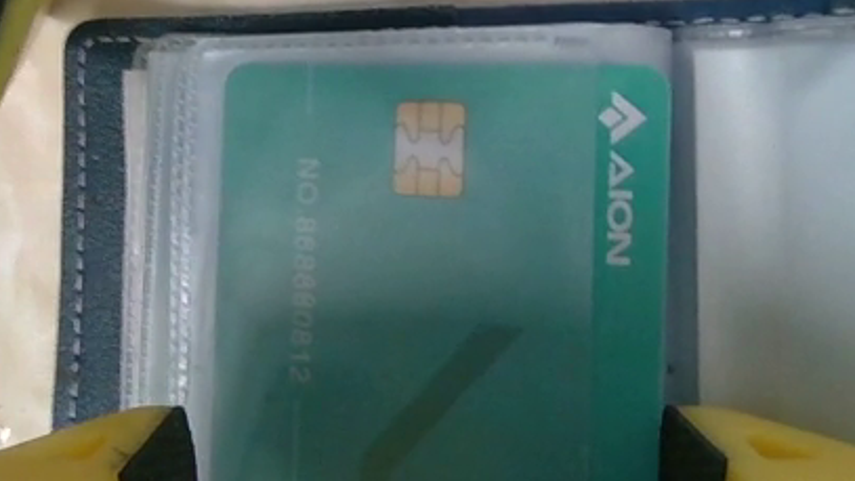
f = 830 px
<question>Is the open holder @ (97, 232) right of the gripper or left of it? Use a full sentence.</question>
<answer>In this image, the open holder @ (97, 232) sits on the gripper's left.</answer>
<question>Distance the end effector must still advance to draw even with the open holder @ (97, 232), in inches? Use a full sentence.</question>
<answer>Projected onto the approach axis, the distance from the fingertips to the open holder @ (97, 232) comes to 1.4 in.</answer>
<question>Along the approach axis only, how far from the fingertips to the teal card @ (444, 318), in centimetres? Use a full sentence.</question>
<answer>The fingertips would draw even with the teal card @ (444, 318) after a forward move of 0.5 cm.</answer>
